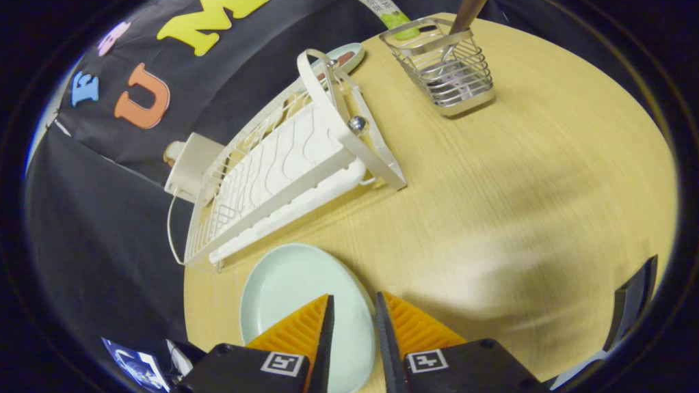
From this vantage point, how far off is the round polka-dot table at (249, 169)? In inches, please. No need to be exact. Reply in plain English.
No round polka-dot table in view, so I can't say.
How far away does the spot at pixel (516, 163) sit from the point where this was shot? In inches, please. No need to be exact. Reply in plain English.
In this image, the depth of the spot at pixel (516, 163) is roughly 5 inches.
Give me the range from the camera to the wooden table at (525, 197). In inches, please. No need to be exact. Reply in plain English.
Along the camera's viewing axis, the wooden table at (525, 197) is 5 inches out.
